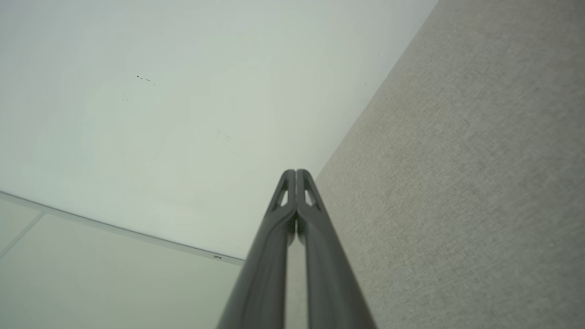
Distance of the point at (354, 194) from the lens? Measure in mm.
It's roughly 333 mm from the lens.
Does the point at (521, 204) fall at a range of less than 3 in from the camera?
No
